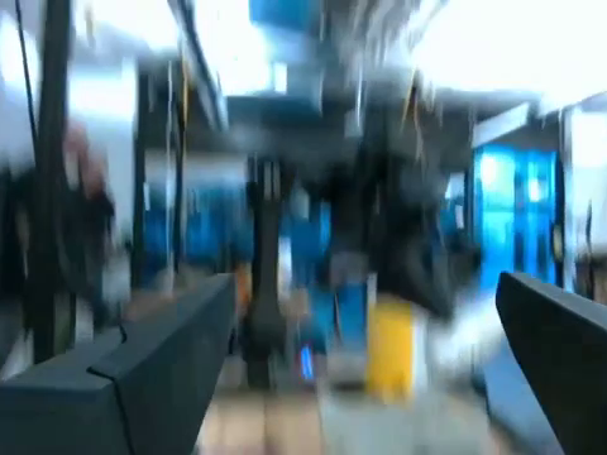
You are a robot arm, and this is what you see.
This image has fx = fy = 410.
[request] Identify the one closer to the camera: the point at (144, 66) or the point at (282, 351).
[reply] The point at (282, 351)
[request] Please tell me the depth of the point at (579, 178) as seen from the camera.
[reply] Approximately 3.78 m
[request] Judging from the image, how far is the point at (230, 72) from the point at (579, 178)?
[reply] Approximately 3.41 m
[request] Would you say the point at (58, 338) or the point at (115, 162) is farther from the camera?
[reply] The point at (115, 162)
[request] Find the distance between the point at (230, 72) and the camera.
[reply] Approximately 3.56 m
